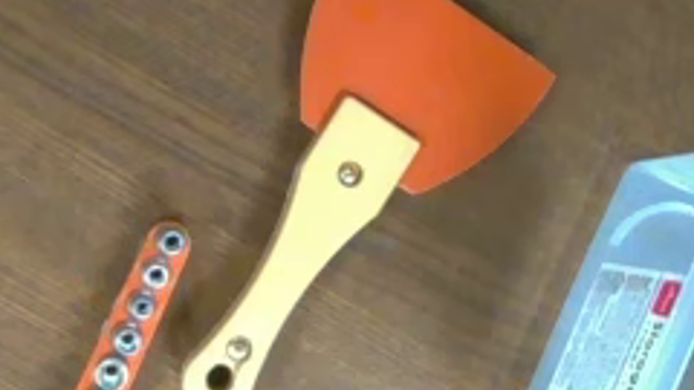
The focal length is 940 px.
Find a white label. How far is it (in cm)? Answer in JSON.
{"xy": [602, 368], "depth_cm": 31.7}
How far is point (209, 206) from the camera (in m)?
0.36
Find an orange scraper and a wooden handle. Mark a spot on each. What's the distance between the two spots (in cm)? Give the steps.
Orange scraper: pixel (423, 91), depth ≈ 35.6 cm
Wooden handle: pixel (360, 154), depth ≈ 35.0 cm
Difference across the image ≈ 3.4 cm
Depth difference = 35.6 - 35.0 = 0.6 cm
Distance = √(difference across the image² + depth difference²) = √(3.4² + 0.6²) = 3.5 cm
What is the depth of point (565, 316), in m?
0.37
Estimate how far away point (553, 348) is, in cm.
36.6
